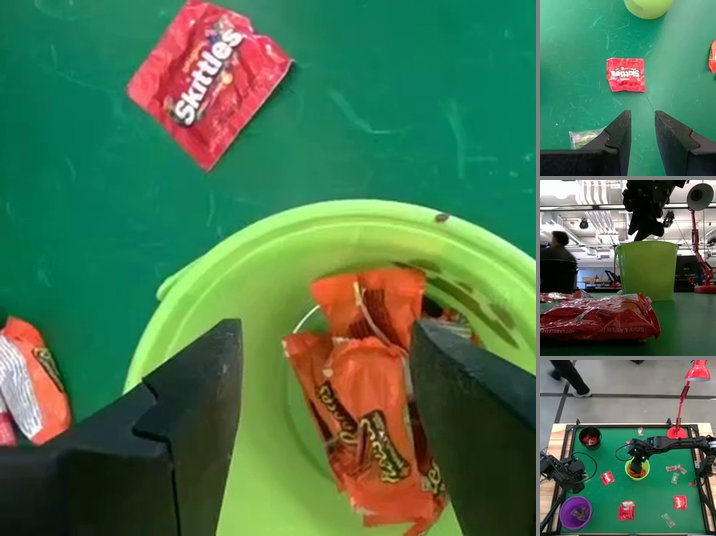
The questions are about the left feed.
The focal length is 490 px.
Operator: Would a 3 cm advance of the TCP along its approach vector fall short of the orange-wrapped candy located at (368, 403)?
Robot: yes
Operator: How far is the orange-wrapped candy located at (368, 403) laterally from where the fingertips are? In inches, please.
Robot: right by 0.7 in
